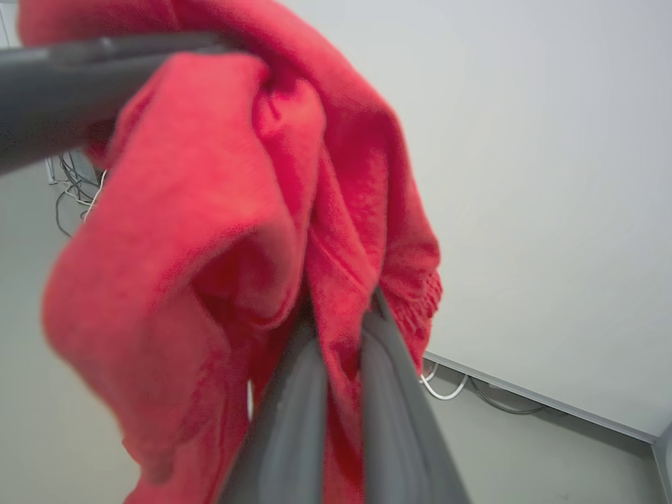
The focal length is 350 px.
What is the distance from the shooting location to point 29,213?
1285 millimetres

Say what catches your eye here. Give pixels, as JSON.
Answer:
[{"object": "red garment", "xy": [238, 209]}]

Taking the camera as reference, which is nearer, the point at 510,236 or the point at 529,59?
the point at 529,59

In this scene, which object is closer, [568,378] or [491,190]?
[491,190]

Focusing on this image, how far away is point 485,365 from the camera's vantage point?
2.084 feet

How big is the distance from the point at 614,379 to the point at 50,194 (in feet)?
6.267

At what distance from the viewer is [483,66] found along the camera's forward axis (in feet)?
1.457

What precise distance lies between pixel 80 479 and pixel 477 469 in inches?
25.13

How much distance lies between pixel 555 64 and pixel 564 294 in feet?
1.077

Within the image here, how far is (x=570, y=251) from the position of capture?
19.06 inches

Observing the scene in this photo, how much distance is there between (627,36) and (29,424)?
1.065 m

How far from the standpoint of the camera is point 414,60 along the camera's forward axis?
0.484 meters

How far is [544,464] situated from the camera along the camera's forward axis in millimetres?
574

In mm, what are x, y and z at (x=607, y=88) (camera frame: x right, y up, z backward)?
(328, 198, -390)

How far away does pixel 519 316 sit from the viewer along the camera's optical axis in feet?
1.845

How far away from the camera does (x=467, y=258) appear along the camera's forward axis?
56.8 cm

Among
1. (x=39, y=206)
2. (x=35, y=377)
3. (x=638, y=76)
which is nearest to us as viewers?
(x=638, y=76)

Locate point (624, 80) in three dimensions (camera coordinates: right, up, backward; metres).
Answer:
(0.341, 0.203, -0.379)
